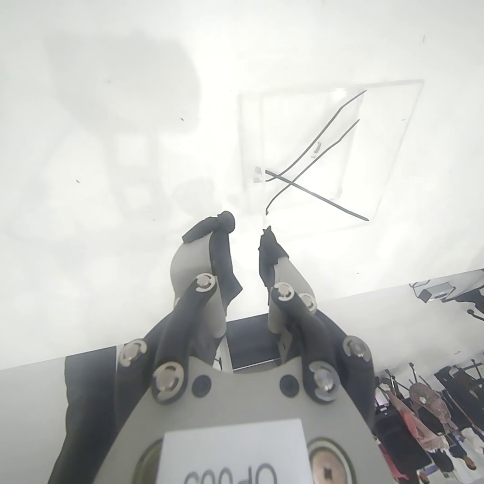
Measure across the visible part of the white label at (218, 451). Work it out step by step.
True span ≈ 3.2 cm
Opposite edges: (162, 451), (307, 451)
Apparent span = 307 - 162 = 145 px
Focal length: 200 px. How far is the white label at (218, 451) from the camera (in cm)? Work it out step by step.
Distance from the camera = focal length × true span / apparent span = 200 × 3.2 / 145 = 4.4 cm
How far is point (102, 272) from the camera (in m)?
0.177
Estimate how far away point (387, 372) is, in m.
3.187
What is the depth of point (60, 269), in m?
0.165
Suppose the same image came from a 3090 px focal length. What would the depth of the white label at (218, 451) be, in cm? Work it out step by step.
Distance from the camera = focal length × true span / apparent span = 3090 × 3.2 / 145 = 68.2 cm
